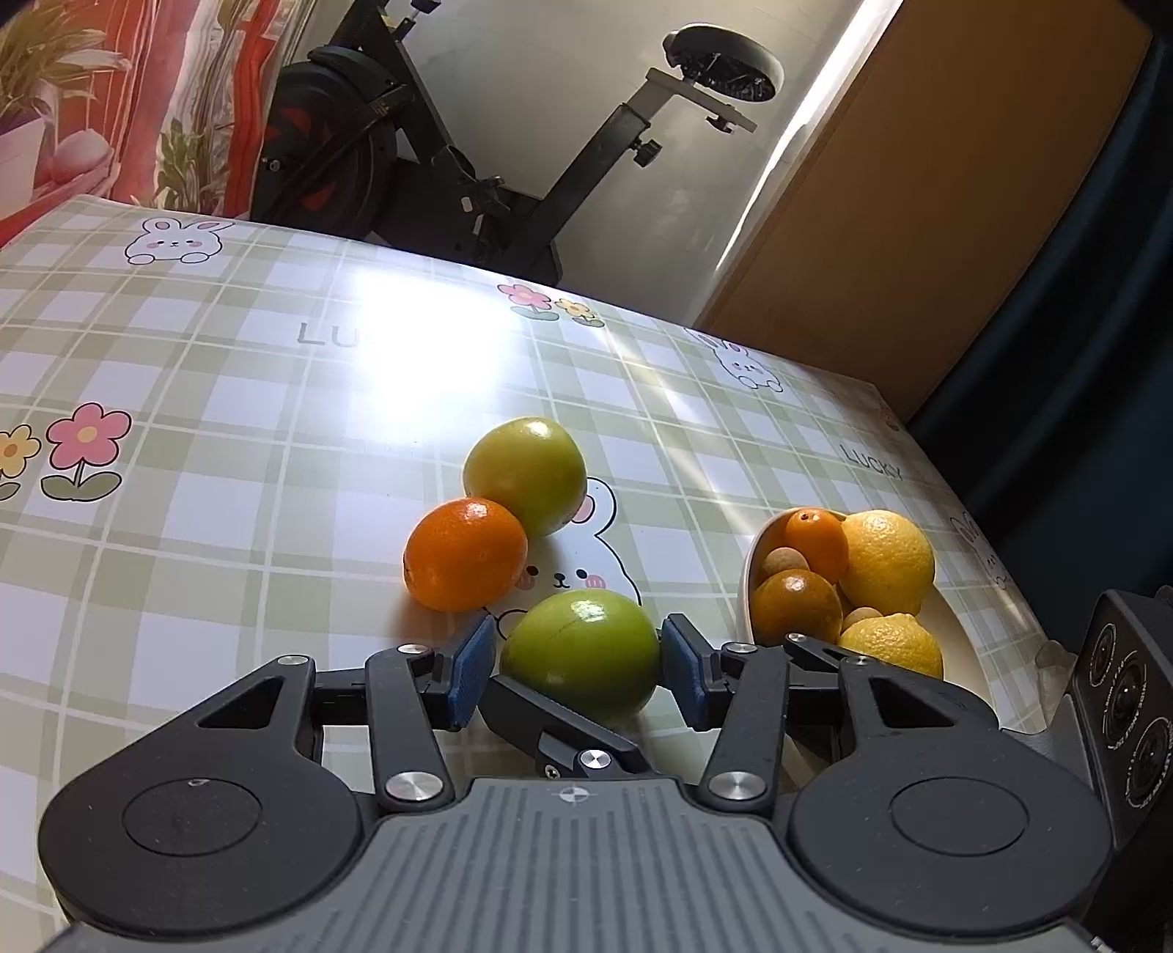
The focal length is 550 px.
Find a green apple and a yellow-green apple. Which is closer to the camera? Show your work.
Green apple: at (578, 652), depth ≈ 13.4 cm
Yellow-green apple: at (527, 474), depth ≈ 19.1 cm
Depths: 13.4 < 19.1
Answer: green apple
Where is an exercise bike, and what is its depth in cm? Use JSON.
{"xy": [439, 182], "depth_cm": 74.4}
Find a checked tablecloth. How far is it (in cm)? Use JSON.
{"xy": [220, 410], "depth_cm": 19.5}
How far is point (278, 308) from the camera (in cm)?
25.5
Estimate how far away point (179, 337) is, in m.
0.21
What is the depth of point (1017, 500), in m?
0.49
